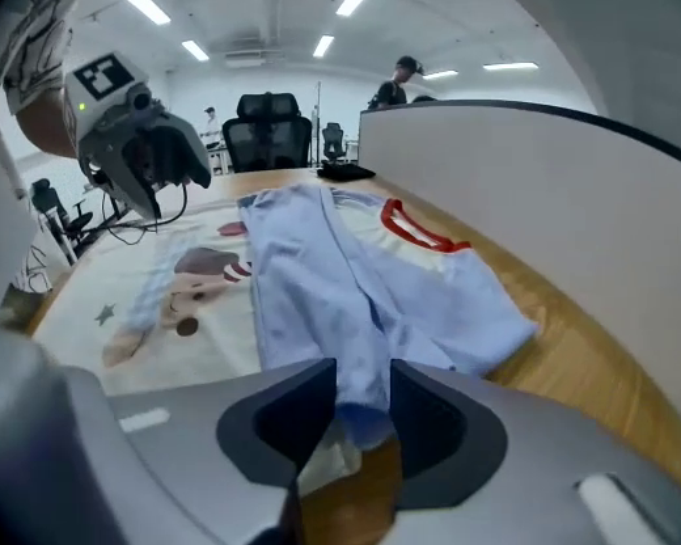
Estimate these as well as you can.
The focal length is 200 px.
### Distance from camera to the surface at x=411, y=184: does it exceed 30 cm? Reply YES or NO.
YES

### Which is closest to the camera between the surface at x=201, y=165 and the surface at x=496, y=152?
The surface at x=201, y=165

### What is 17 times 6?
102

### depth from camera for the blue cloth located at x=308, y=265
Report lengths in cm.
20.7 cm

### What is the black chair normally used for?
Sitting on

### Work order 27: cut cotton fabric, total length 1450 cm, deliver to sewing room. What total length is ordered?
1450 cm

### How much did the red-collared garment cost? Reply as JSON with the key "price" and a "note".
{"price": null, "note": "The price can't be told from the photo."}

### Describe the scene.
Clothing in pale blue and cream, one part with a red collar, lies on a wooden table in a bright white room. Gripper jaws are at the bottom of the view, and another gripper device with a square black-and-white marker is at the upper left. Office chairs and people are visible in the background.

